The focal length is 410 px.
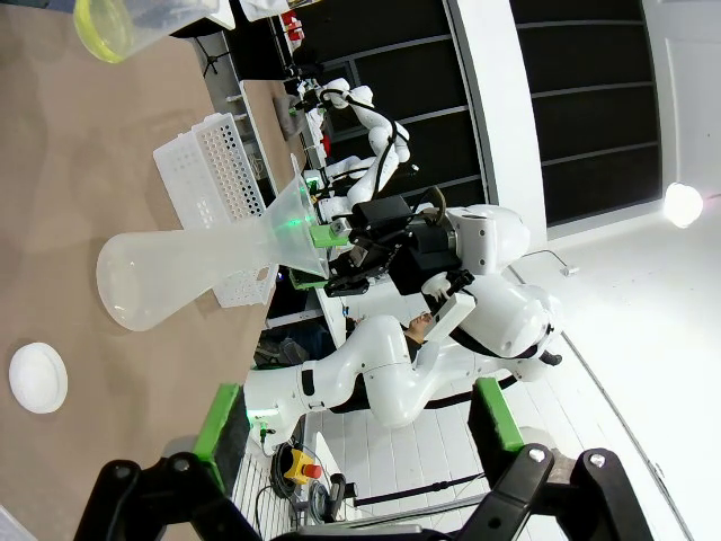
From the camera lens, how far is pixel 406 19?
3.632 metres

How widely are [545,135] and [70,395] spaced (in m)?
4.991

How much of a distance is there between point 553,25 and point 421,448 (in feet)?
14.839

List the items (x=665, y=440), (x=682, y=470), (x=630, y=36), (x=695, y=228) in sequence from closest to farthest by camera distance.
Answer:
(x=682, y=470) → (x=665, y=440) → (x=630, y=36) → (x=695, y=228)

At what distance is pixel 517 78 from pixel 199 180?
13.827 feet

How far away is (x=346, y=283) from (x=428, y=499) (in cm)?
255.1

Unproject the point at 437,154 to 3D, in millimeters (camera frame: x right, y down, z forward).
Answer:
(914, -1410, 4461)

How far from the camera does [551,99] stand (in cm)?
401.9

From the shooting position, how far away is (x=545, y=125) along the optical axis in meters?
4.175

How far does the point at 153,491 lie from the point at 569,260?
4940 mm

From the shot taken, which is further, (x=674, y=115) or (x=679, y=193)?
(x=674, y=115)

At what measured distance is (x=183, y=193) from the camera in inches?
20.86

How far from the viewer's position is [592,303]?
360.6cm

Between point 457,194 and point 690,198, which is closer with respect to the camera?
point 690,198

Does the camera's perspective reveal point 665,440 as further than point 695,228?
No

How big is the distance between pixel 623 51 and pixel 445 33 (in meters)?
2.370

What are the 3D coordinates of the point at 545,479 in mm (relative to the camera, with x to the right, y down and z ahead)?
(48, 51, 87)

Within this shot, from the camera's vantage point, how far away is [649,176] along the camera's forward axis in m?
4.564

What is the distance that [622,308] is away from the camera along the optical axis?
3.392m

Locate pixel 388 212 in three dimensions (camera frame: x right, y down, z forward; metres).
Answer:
(0.031, -0.067, 0.412)

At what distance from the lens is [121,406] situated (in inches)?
12.97

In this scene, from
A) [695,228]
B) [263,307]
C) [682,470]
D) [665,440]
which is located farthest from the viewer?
[695,228]

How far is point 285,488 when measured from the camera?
931 millimetres
